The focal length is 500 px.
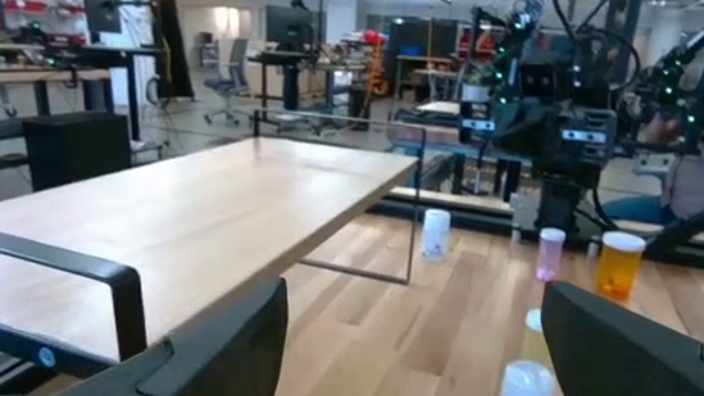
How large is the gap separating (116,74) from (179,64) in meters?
0.515

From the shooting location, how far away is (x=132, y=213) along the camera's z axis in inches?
12.31

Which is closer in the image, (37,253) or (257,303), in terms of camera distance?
(257,303)

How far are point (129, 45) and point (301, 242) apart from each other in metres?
4.666

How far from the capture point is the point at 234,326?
7.9 cm

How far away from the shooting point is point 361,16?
4.447m

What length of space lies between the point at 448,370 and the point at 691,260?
1.487 feet

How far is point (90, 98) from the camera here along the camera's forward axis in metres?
3.827

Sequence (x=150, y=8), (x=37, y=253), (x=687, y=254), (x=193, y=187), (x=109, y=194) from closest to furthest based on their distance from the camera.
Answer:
(x=37, y=253), (x=109, y=194), (x=193, y=187), (x=687, y=254), (x=150, y=8)

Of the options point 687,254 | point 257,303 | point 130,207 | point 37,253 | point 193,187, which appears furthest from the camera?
point 687,254

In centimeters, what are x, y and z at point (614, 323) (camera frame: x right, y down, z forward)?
(4.4, 2.1, 8.0)

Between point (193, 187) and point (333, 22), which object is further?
point (333, 22)

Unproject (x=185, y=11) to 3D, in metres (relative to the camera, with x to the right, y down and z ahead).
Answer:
(-1.501, -1.686, 4.630)

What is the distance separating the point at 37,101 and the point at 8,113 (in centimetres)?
24.2

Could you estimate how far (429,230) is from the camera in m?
0.632

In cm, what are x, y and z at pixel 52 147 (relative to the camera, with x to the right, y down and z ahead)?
(-183.9, -30.7, 315.2)

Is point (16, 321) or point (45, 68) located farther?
point (45, 68)

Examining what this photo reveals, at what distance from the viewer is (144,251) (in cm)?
25.8

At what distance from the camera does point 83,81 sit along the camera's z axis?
12.410ft

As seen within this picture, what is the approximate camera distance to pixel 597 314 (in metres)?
0.084

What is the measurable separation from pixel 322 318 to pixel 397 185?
5.89 inches

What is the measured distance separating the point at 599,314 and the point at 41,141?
3.674 m

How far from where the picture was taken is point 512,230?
0.719 metres
